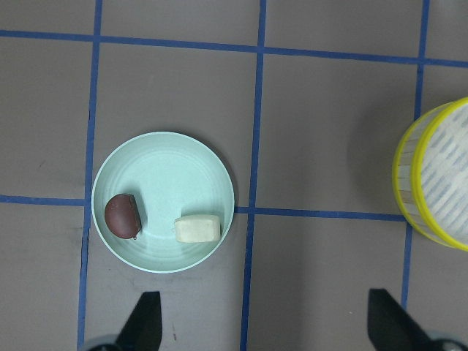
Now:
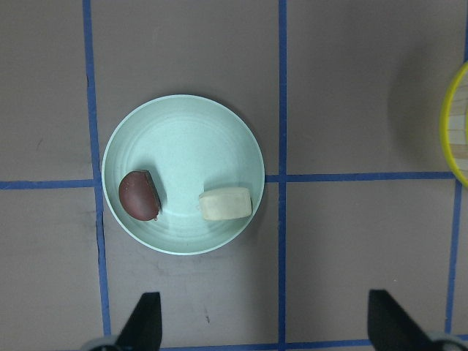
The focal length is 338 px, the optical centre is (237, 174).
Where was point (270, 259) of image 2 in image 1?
[236, 283]
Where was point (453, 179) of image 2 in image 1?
[404, 222]
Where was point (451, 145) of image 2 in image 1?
[401, 191]
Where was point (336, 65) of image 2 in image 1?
[303, 116]
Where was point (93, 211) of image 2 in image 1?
[81, 228]
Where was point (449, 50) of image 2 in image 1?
[400, 109]
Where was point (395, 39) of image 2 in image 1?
[354, 97]
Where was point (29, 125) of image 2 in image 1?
[34, 148]
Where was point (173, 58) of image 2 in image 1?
[164, 101]
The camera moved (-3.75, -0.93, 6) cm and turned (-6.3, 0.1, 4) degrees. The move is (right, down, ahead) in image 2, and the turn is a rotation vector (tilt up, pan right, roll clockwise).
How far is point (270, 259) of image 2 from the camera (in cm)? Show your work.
In image 1: (236, 283)
Lens distortion: small
With the camera's turn undone = (236, 283) rotated by (6.3, -0.1, -4) degrees = (242, 243)
Shift in x = 242 − 270 = -28 px
Pixels from centre = 242 − 237 = 5 px
Depth = (focal length × move right − pixels from centre × move ahead) ÷ shift = (338 × (-3.75) − 5 × 6) ÷ (-28) = (-1267.5 − 30) ÷ (-28) = -1297.5 ÷ (-28) = 46.3 cm
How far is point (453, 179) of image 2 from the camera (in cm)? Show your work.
In image 1: (404, 222)
Lens distortion: small
With the camera's turn undone = (404, 222) rotated by (6.3, -0.1, -4) degrees = (404, 173)
Shift in x = 404 − 453 = -49 px
Pixels from centre = 404 − 237 = 167 px
Depth = (focal length × move right − pixels from centre × move ahead) ÷ shift = (338 × (-3.75) − 167 × 6) ÷ (-49) = (-1267.5 − 1002) ÷ (-49) = -2269.5 ÷ (-49) = 46.3 cm
